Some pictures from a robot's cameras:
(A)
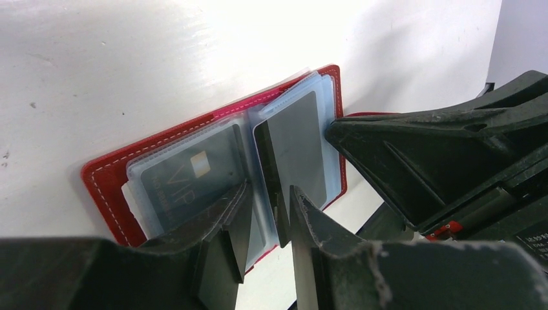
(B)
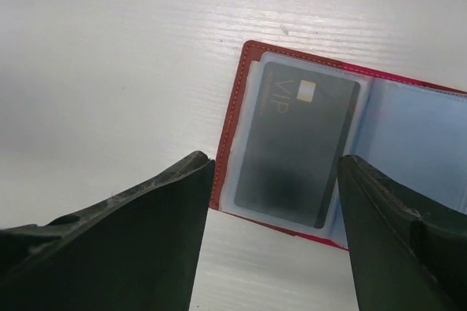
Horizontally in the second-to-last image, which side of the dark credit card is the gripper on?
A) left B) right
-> B
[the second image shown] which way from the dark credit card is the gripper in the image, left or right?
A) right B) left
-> B
